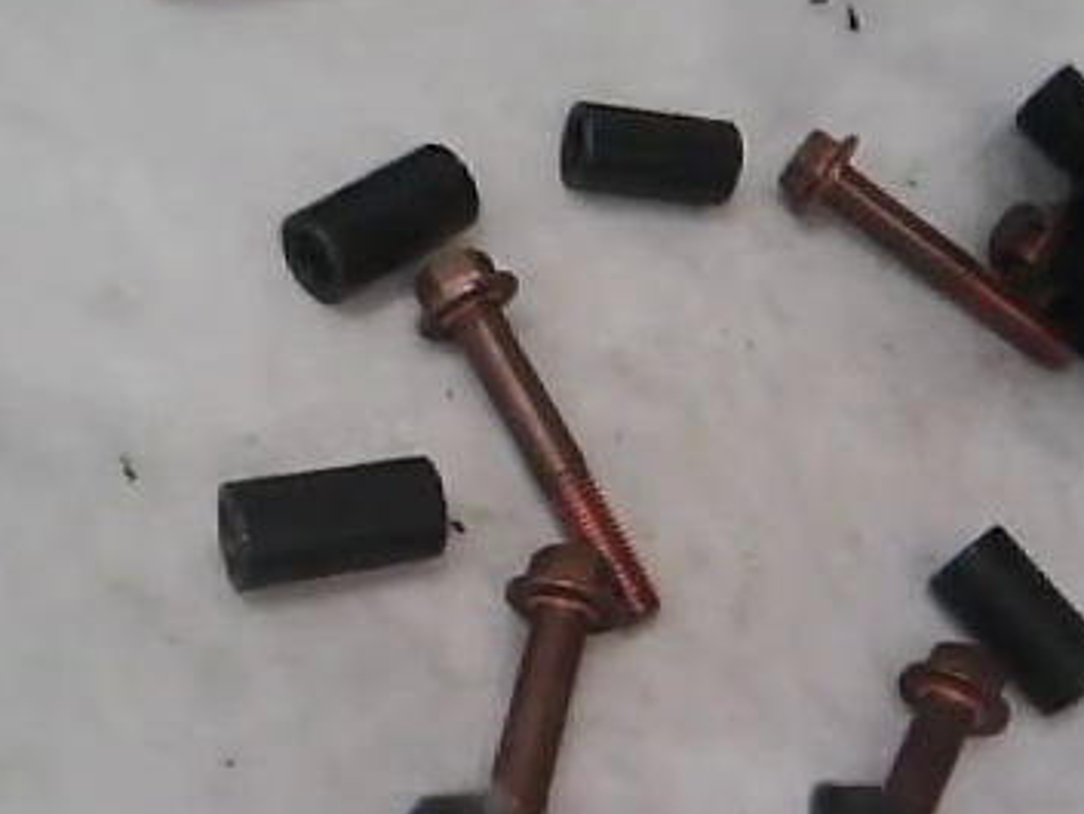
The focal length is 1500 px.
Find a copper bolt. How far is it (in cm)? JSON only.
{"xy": [468, 290], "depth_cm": 27.2}
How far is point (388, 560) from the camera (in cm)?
24.9
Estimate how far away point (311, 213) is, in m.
0.267
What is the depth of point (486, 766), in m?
0.248
